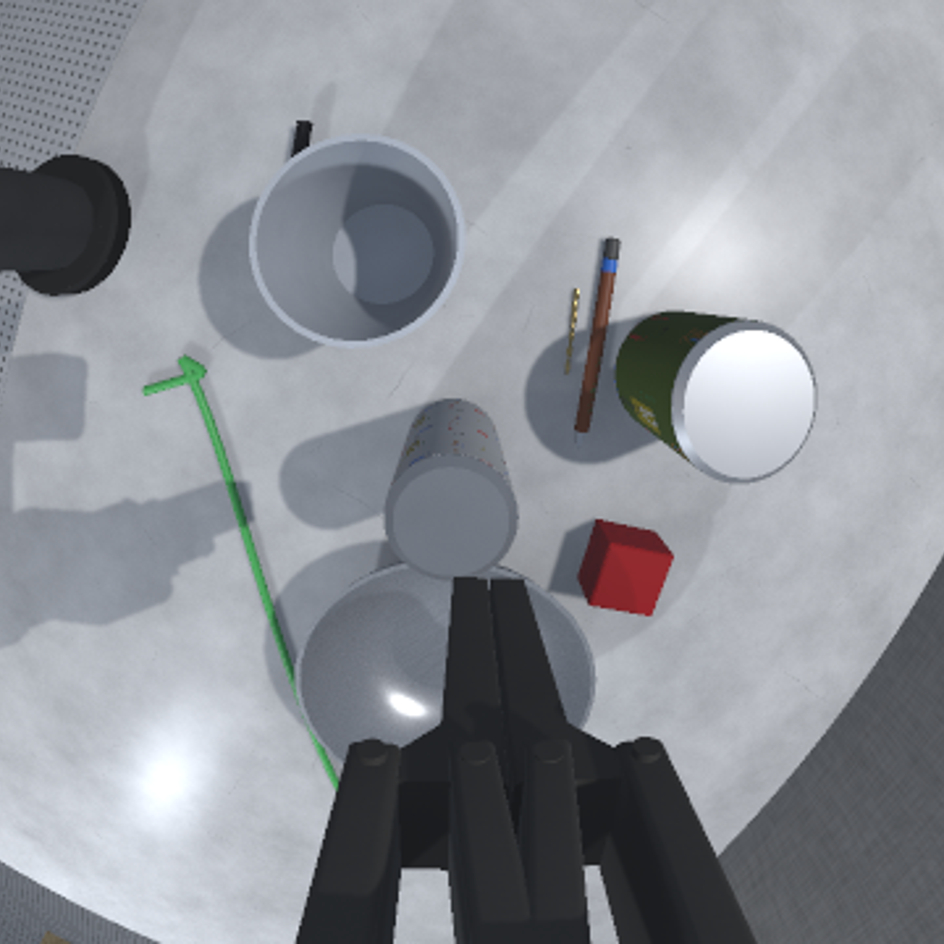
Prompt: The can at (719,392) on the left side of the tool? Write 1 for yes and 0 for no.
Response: 0

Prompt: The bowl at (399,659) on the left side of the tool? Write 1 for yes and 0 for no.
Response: 1

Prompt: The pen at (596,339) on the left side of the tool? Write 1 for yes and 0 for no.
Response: 0

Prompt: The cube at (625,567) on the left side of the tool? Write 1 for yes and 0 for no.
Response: 0

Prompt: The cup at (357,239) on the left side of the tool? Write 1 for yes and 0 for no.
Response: 1

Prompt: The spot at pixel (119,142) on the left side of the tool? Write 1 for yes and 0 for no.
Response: 1

